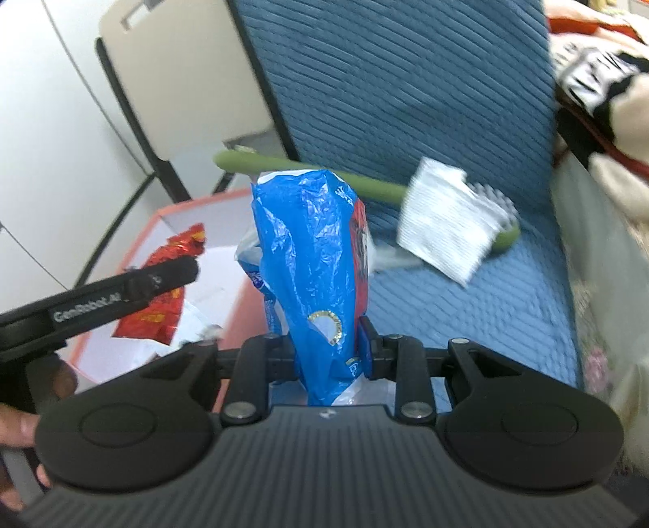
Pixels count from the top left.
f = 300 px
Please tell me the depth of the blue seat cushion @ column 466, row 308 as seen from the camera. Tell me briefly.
About 322 millimetres from the camera.
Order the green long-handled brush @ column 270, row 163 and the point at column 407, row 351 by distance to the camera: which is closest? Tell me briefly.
The point at column 407, row 351 is in front.
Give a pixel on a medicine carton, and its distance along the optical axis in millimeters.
There isn't a medicine carton in this view.
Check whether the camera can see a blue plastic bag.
yes
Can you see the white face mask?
no
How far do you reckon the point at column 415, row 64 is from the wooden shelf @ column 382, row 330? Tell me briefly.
I can't find the wooden shelf in this picture.
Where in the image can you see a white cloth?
column 441, row 223
